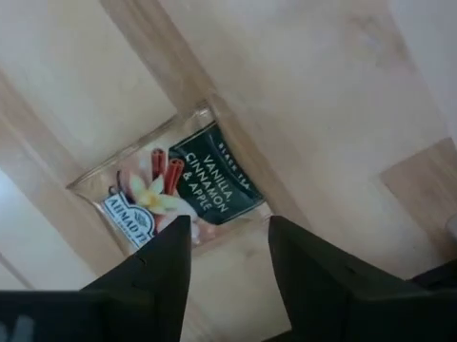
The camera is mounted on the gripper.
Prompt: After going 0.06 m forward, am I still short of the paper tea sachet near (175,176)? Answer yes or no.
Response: no

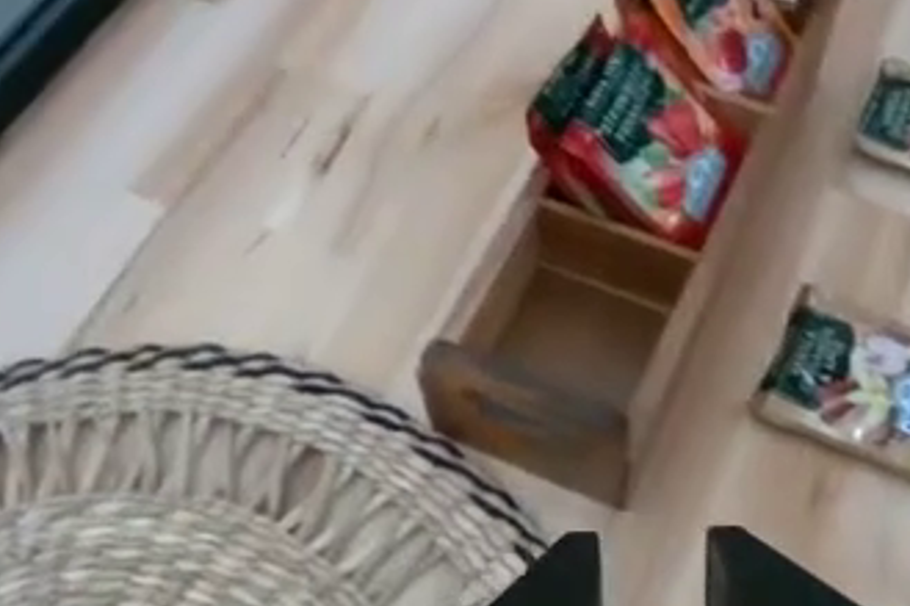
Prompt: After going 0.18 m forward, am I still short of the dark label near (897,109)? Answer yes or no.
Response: yes

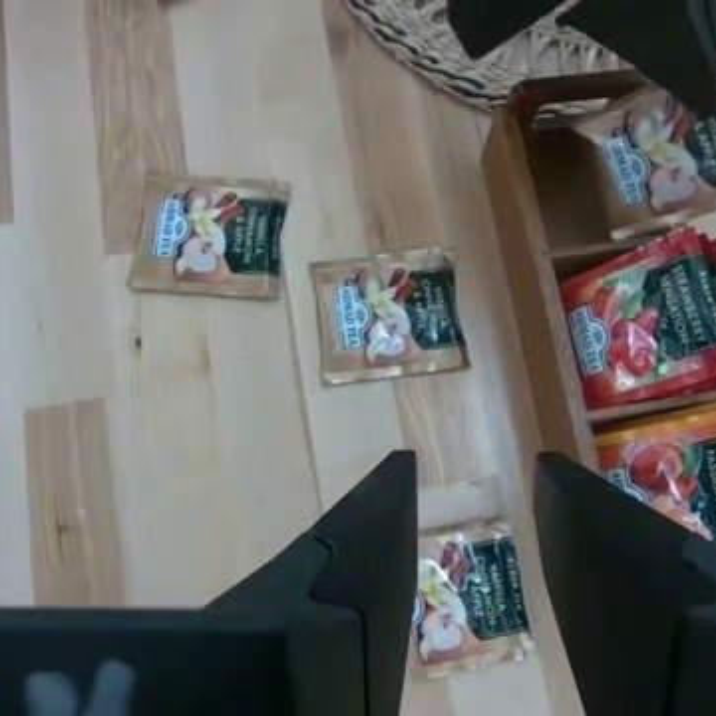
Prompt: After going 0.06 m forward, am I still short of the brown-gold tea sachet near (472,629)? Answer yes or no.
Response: yes

